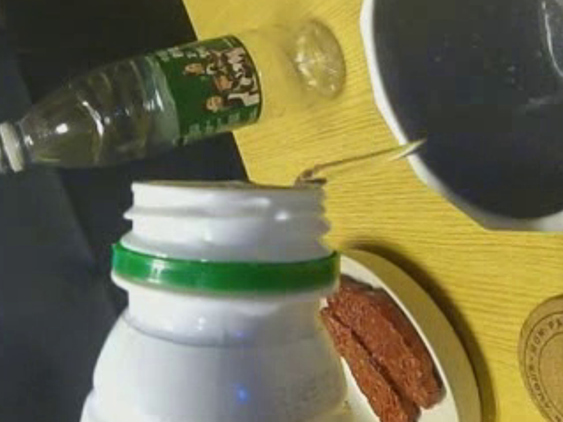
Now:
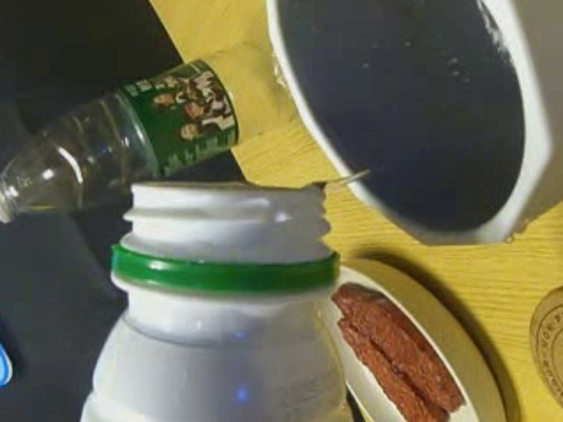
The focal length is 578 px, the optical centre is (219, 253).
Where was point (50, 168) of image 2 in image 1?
[66, 122]
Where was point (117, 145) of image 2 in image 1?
[138, 108]
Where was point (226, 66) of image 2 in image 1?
[255, 45]
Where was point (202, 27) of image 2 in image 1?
[225, 5]
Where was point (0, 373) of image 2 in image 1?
out of view
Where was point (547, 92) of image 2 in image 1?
out of view
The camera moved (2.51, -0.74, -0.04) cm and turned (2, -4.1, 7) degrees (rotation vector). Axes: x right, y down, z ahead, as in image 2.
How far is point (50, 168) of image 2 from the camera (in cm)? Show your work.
In image 1: (66, 122)
Lens distortion: too large to triangulate
Depth by eye: about 29.0 cm
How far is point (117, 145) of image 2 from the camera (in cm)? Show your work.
In image 1: (138, 108)
Lens distortion: too large to triangulate
Depth by eye: about 29.8 cm
